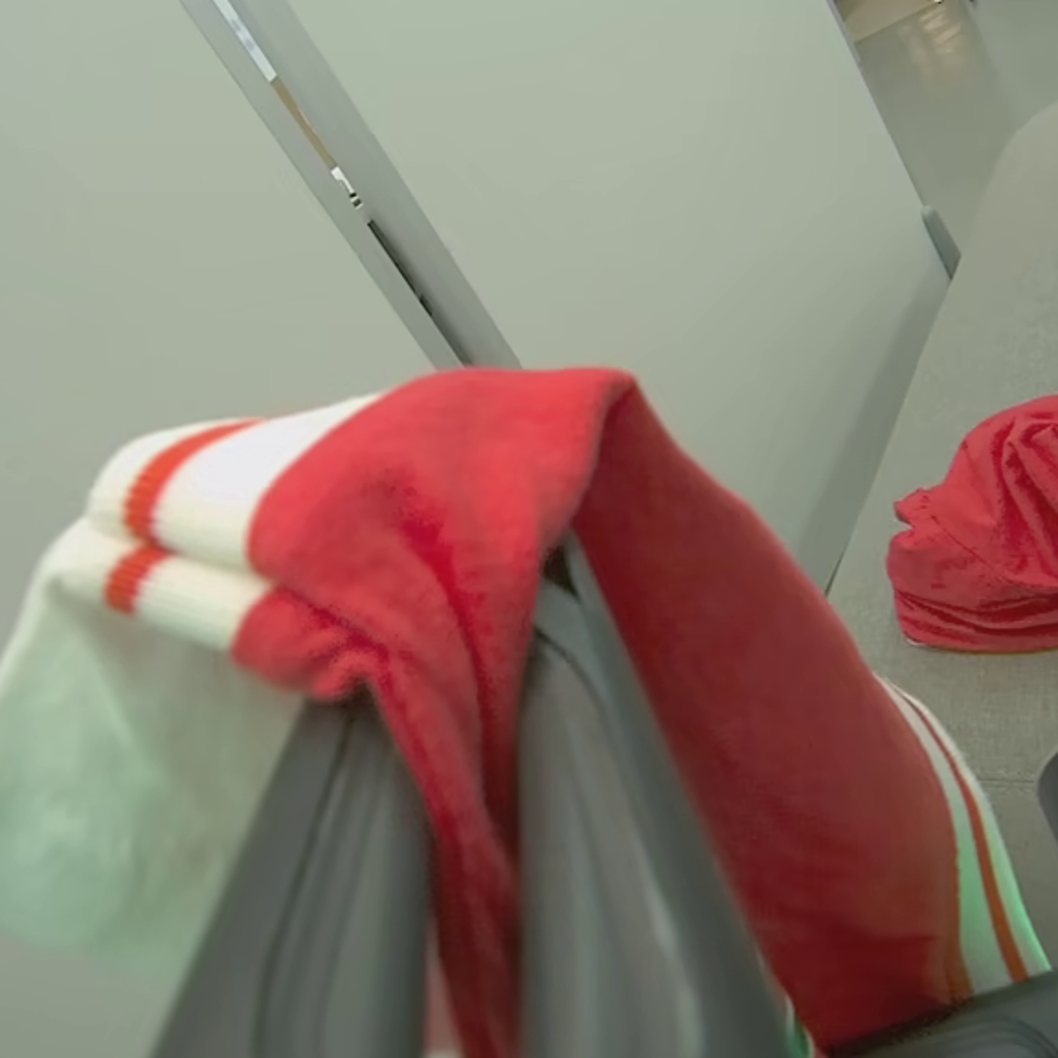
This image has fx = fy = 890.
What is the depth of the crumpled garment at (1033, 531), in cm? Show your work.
Physical size: about 13.9 cm
Edge pixels: (1012, 407), (1053, 648)
Apparent size = sqrt((1053 - 1012)^2 + (648 - 407)^2) = 244 px
Distance from the camera = focal length * physical size / apparent size = 890 * 13.9 / 244 = 50.7 cm
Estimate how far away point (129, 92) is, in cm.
59.9
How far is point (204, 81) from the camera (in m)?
0.639
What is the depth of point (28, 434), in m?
0.525
